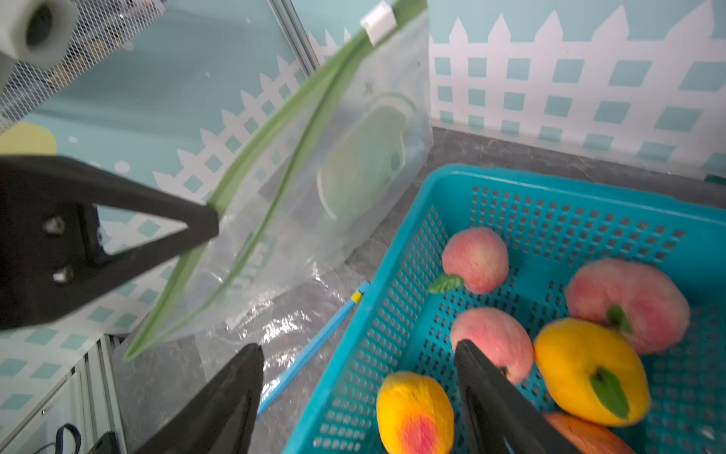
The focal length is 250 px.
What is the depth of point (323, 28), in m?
0.549
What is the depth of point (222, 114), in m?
0.558
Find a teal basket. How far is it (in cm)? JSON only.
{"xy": [563, 223], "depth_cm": 26.2}
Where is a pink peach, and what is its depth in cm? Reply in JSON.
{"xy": [618, 294], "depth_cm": 21.6}
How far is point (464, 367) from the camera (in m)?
0.091
